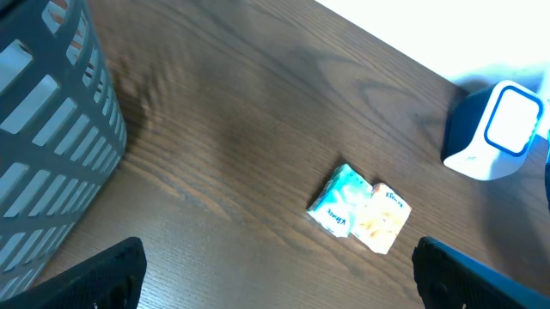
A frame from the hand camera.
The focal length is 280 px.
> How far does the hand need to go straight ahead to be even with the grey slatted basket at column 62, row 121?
That'd be 10 centimetres.
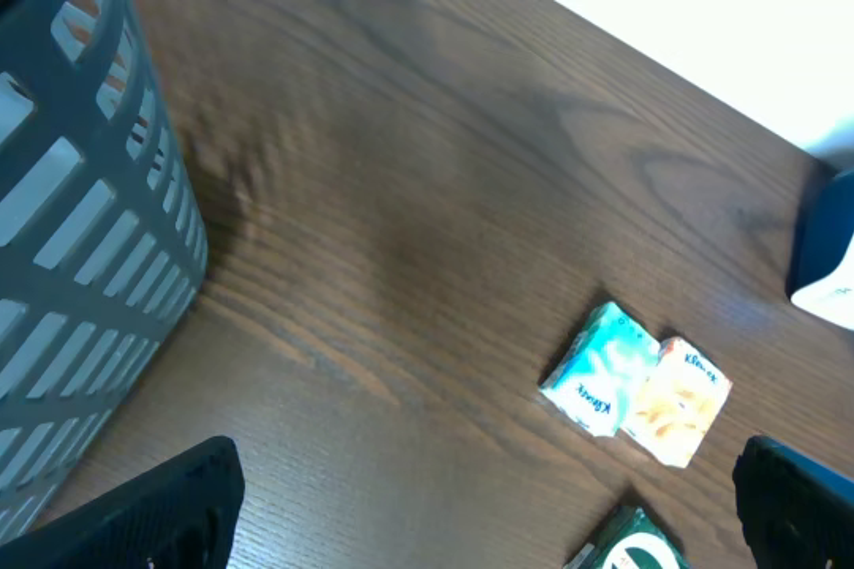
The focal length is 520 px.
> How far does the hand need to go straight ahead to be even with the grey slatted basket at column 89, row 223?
That'd be 10 centimetres.
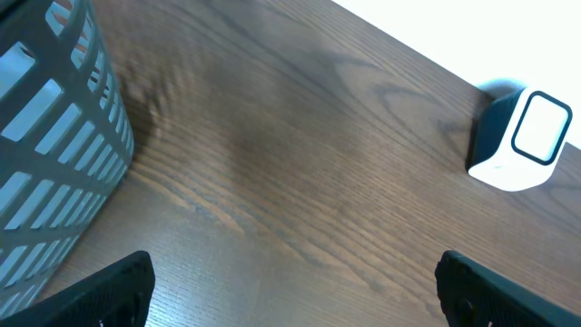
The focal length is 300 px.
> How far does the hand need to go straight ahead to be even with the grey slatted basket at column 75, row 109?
That'd be 9 centimetres.
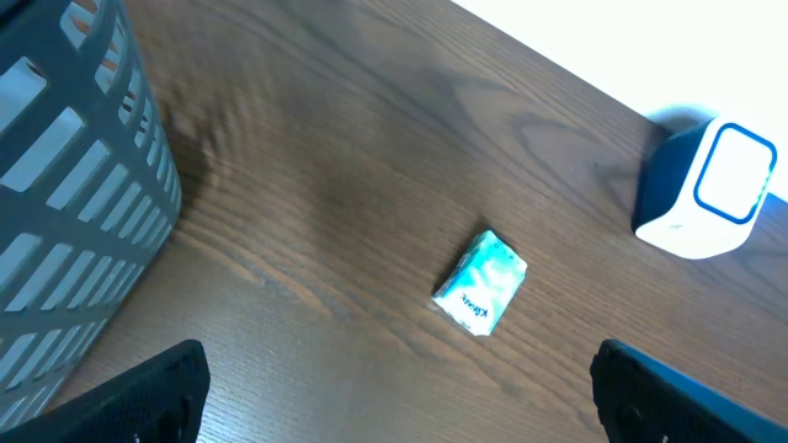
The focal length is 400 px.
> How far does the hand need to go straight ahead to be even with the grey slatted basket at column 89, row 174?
That'd be 10 centimetres.
